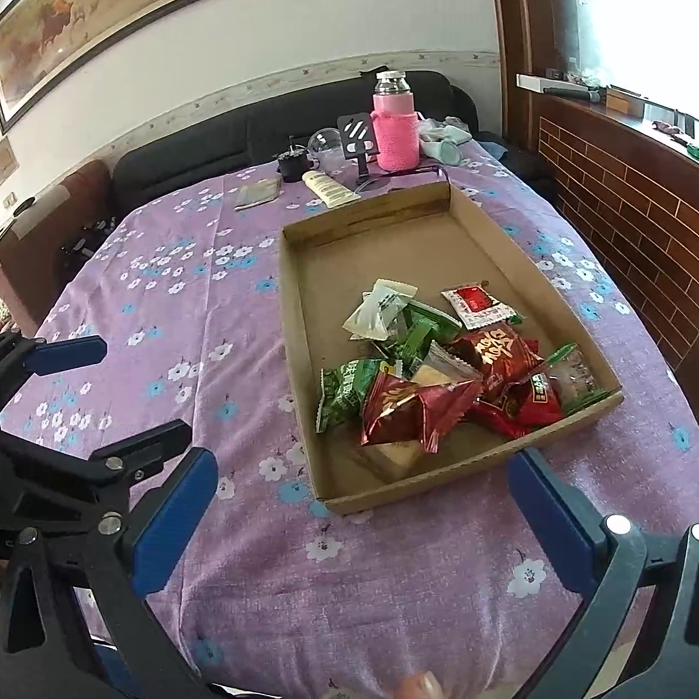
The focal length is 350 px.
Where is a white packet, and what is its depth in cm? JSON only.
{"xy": [380, 306], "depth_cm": 25.1}
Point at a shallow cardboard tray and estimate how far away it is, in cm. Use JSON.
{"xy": [394, 250], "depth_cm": 35.7}
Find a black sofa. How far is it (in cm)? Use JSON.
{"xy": [264, 132], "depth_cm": 132.3}
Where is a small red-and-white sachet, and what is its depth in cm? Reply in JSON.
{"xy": [475, 303], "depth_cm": 26.0}
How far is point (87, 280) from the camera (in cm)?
50.4
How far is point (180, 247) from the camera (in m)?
0.503
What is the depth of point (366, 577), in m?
0.171
